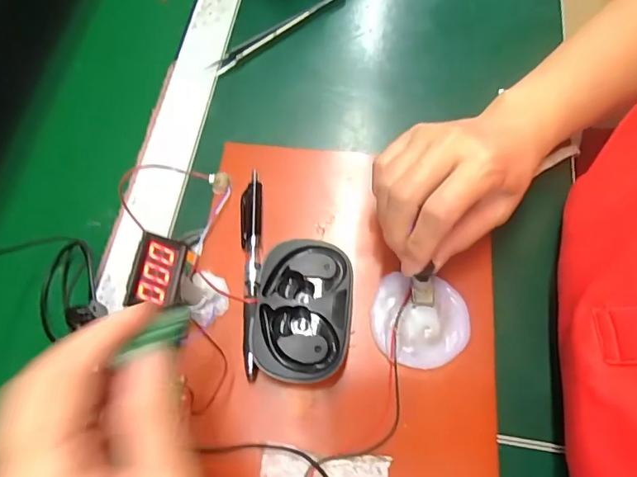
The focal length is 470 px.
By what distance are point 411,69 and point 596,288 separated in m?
0.246

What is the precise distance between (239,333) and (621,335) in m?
0.217

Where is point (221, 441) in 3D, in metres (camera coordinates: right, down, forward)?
(-0.059, 0.122, 0.281)

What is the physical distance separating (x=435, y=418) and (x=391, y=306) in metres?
0.073

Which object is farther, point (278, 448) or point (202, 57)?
point (202, 57)

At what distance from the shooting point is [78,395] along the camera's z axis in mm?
172

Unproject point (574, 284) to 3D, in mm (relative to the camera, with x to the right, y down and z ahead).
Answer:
(146, 26, 269)

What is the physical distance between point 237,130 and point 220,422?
0.744ft

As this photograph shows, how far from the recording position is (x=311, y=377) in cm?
27.4

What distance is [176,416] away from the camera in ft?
0.609

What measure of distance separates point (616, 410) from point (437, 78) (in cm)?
29.1

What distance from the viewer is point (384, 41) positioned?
41.9 cm

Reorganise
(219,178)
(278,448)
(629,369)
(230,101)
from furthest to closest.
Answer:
(230,101)
(219,178)
(278,448)
(629,369)

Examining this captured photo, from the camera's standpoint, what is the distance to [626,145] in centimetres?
28.2

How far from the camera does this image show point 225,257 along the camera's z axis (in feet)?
1.085

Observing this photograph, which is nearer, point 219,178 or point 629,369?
point 629,369

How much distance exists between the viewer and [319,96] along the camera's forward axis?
0.394 meters

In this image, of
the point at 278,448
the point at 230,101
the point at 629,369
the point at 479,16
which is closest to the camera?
the point at 629,369

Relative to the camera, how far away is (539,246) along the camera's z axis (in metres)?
0.345

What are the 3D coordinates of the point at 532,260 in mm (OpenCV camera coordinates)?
(155, 16, 342)

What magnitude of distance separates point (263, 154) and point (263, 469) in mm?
219

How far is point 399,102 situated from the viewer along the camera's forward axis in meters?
0.400
